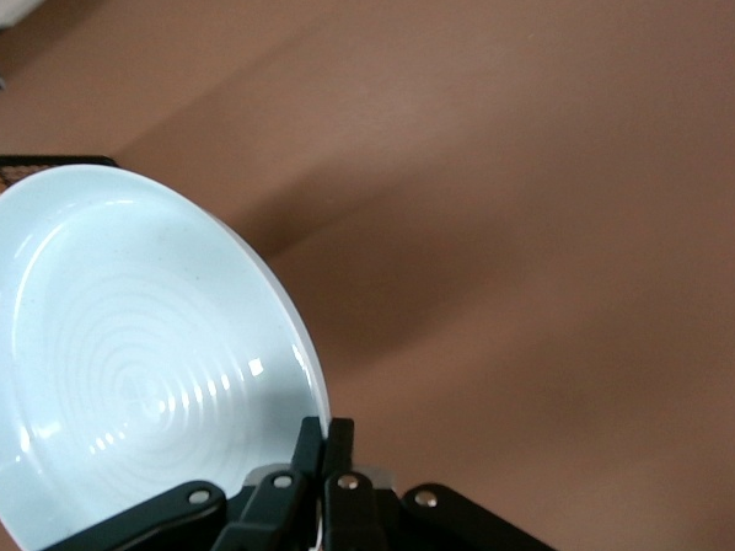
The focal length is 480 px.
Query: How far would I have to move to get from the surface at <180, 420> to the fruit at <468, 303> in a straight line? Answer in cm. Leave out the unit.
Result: no fruit in view
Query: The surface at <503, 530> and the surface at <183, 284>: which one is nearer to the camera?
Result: surface at <503, 530>
